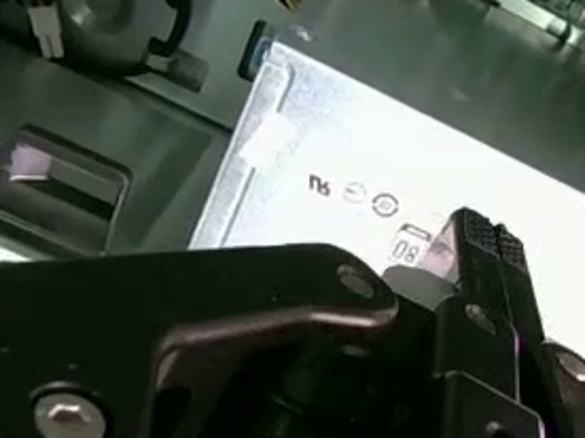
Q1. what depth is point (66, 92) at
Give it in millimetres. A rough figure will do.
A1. 350 mm

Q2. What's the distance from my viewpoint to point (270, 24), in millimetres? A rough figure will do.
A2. 351 mm

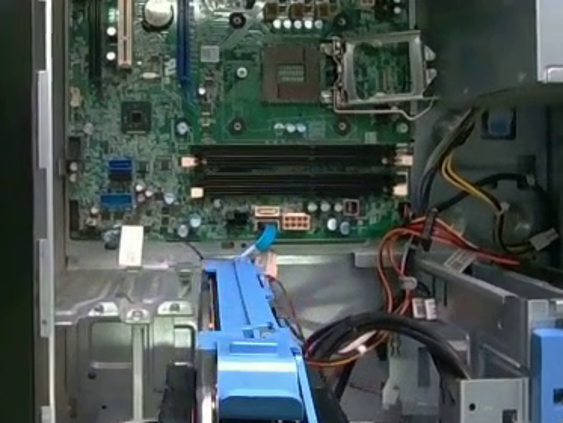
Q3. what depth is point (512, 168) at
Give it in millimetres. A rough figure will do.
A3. 465 mm

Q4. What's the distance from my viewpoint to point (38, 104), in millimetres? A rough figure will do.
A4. 254 mm

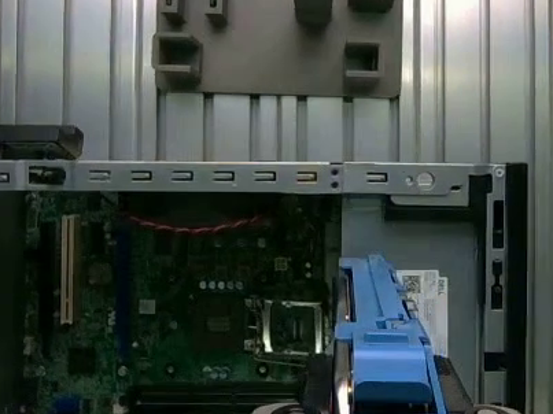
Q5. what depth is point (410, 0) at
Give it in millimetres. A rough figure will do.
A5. 446 mm

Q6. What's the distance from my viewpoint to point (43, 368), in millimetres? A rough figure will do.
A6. 471 mm

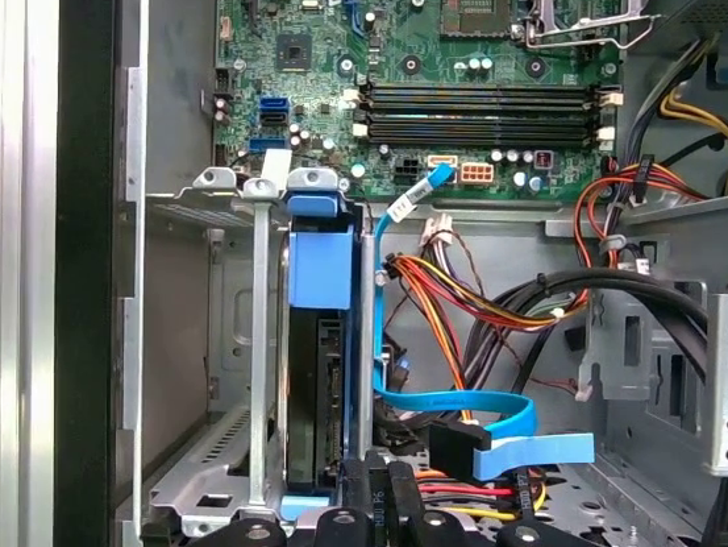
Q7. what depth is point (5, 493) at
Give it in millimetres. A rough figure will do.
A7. 342 mm

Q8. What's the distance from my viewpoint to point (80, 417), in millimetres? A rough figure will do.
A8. 166 mm

